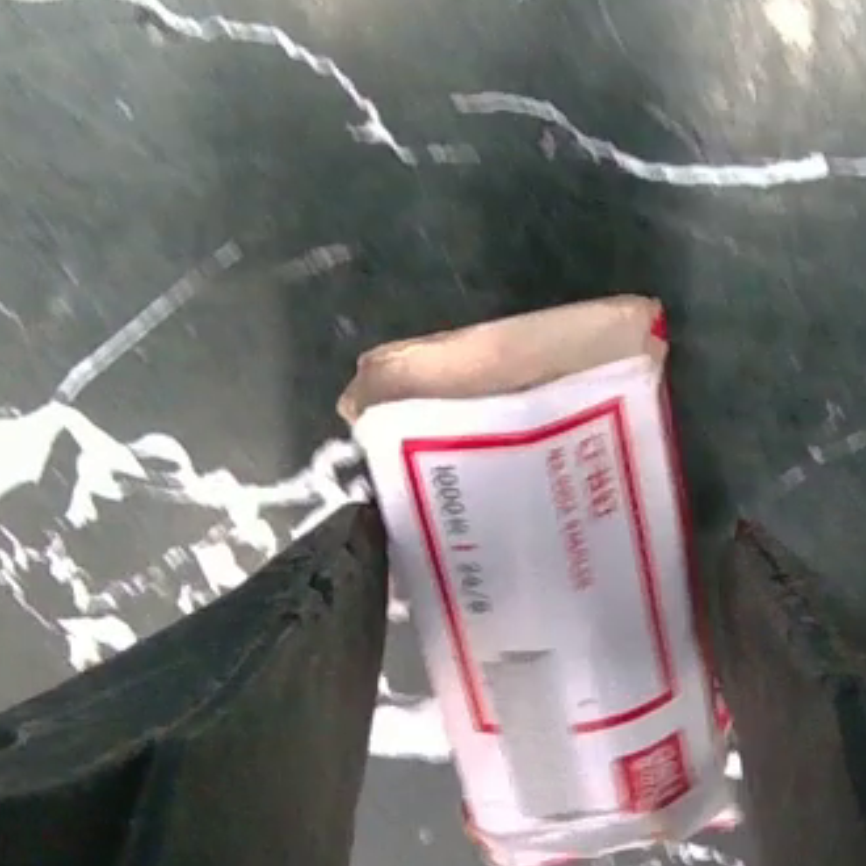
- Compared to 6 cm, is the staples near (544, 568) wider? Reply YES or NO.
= NO
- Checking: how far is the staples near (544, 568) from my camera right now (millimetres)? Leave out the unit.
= 128
